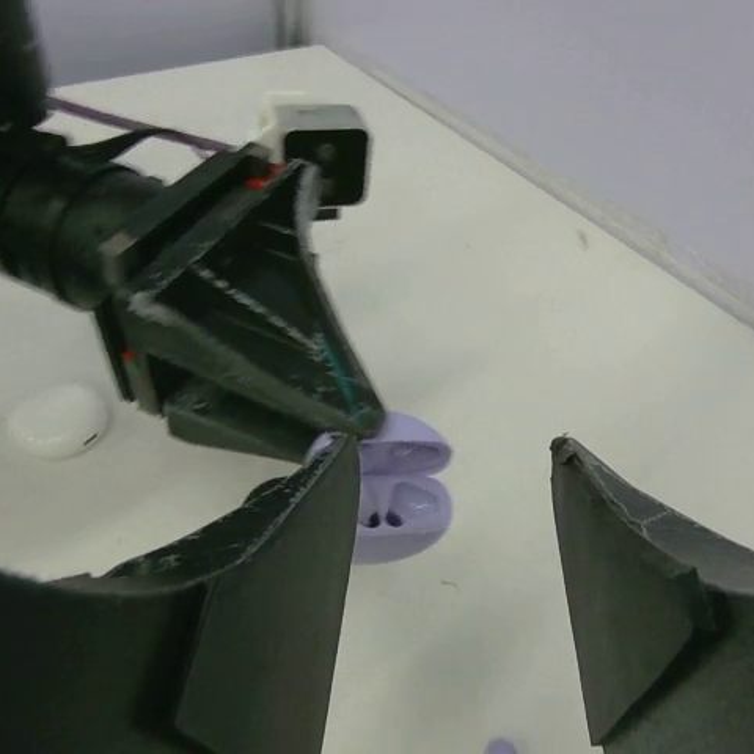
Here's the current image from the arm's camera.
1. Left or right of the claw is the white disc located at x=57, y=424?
left
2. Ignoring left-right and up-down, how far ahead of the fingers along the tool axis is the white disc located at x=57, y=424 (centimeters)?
11
